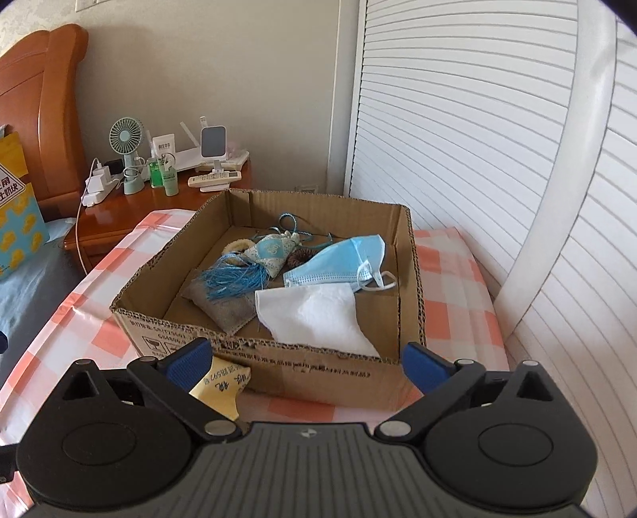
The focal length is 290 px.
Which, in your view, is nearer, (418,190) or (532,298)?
(532,298)

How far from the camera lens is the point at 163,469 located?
0.134 ft

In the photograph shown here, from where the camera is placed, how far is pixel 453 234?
0.462 m

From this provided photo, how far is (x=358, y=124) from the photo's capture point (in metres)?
0.843

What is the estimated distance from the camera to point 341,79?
795 millimetres

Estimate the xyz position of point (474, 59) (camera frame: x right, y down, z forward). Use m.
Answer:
(0.262, -0.339, 0.323)

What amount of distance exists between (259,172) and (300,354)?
2.966 ft

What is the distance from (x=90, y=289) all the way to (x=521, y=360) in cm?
58.1

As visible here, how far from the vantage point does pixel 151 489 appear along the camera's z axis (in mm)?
36

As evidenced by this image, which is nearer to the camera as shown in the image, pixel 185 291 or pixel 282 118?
pixel 185 291

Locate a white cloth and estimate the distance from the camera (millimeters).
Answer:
(315, 315), 276 millimeters

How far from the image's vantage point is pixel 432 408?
0.063m

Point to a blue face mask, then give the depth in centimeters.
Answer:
[339,263], 32.6 centimeters

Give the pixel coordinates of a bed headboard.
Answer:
(36, 100)

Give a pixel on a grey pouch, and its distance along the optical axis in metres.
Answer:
(227, 307), 0.280 metres

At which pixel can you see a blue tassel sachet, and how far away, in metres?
[247, 271], 0.310 metres

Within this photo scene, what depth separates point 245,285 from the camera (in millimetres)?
296

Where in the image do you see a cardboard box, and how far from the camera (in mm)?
(279,371), 209 mm

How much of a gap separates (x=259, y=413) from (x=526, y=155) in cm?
43.2

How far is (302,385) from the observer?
21.7cm

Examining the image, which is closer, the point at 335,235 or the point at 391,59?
the point at 335,235

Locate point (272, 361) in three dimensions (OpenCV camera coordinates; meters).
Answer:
(-0.025, 0.062, 0.202)

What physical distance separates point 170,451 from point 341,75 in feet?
3.289
